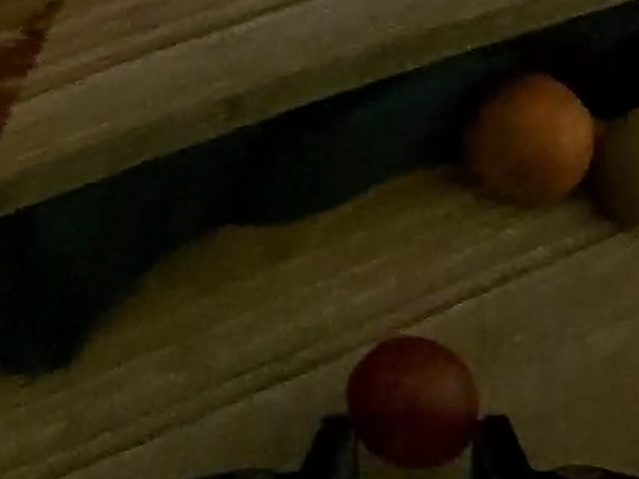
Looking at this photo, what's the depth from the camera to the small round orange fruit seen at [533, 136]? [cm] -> 20.9cm
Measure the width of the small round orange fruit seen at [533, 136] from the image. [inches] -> 1.3in
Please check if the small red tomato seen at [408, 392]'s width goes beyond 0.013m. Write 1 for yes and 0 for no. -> 1
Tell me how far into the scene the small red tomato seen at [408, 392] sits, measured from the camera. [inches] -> 6.3in
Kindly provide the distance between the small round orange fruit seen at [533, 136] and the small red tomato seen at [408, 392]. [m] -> 0.077m
